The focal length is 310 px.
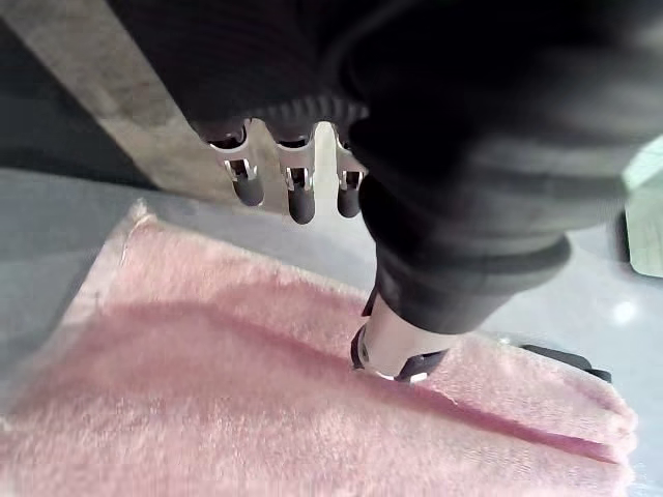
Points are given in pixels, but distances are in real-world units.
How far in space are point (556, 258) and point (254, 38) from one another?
0.076 metres

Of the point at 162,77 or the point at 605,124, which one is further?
the point at 162,77

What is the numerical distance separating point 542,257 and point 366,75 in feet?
0.159

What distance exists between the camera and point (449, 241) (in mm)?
61

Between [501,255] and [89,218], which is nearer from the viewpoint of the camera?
[501,255]

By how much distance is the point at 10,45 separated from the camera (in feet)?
0.479

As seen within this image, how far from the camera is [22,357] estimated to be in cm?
24.3

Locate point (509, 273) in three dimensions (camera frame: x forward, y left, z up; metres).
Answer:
(0.062, -0.033, -0.003)

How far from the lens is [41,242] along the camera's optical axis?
0.276m

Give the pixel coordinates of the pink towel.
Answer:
(207, 392)

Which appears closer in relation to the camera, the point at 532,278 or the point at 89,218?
the point at 532,278

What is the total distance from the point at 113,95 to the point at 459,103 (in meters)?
0.201

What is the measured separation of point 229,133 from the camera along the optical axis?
0.107 metres

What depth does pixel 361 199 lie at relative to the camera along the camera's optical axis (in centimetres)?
7.7

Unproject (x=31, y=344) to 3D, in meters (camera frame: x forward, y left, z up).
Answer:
(0.247, 0.246, -0.068)

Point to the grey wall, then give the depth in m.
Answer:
(52, 227), 0.280 m

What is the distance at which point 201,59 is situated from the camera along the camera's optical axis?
0.068m

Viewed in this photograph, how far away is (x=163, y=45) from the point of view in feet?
0.214

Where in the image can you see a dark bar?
[565,359]
